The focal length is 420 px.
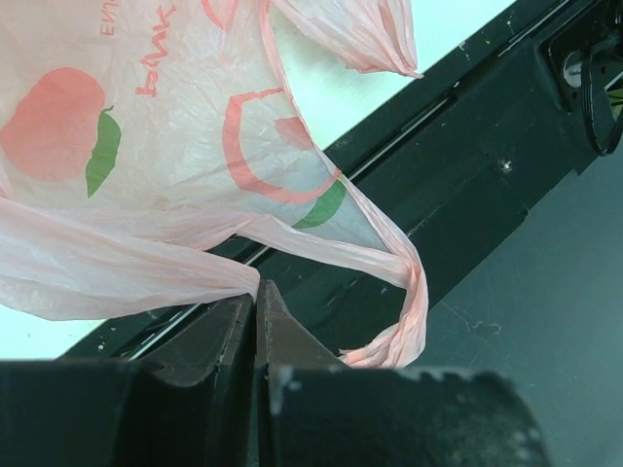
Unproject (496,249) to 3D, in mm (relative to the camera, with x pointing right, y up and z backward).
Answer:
(167, -15, -398)

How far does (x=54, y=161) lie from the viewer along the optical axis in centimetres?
22.1

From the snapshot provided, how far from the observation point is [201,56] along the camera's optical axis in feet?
0.756

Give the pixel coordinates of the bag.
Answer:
[104, 264]

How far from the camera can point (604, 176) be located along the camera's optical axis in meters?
0.441

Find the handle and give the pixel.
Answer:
[409, 293]

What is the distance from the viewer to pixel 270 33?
9.61 inches

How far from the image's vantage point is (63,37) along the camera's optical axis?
0.714ft

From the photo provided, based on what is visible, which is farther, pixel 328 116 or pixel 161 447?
pixel 328 116

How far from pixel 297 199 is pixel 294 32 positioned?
0.136 m

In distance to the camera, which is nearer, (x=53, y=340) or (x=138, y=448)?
(x=138, y=448)

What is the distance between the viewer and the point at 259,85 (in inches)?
9.42

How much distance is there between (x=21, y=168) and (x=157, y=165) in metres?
0.077

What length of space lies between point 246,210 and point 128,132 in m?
0.079

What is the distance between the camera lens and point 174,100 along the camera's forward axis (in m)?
0.227

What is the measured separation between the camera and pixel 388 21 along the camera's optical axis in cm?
23.8

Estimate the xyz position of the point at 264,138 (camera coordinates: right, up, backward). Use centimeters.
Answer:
(-2.7, 5.3, -23.4)

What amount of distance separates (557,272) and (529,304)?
44mm

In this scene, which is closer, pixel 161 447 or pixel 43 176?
pixel 161 447
